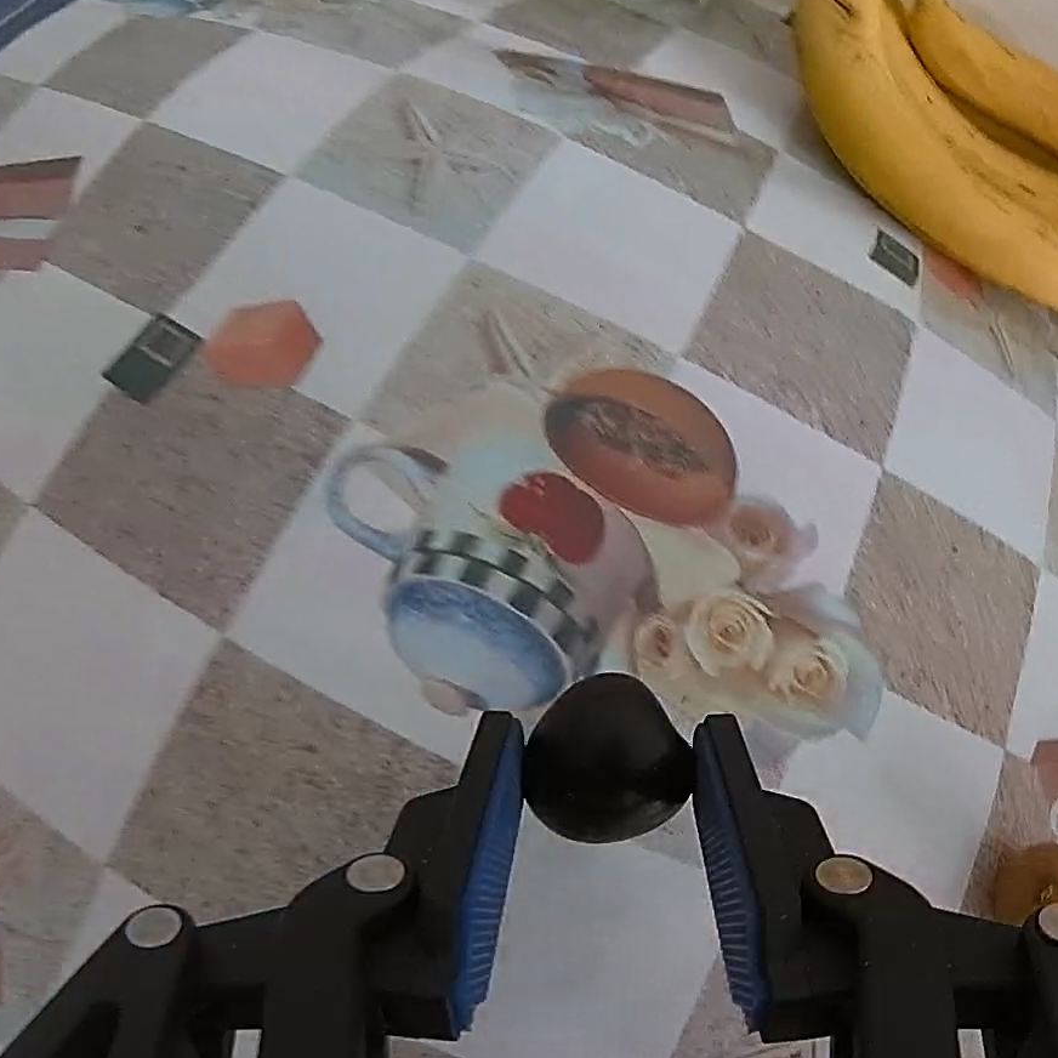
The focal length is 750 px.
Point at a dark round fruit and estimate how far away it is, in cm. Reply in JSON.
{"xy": [608, 760], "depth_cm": 11.0}
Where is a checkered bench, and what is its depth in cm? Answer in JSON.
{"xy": [587, 252], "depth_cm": 20.8}
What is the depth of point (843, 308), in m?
0.223
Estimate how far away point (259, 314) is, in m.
0.179
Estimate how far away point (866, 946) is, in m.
0.062
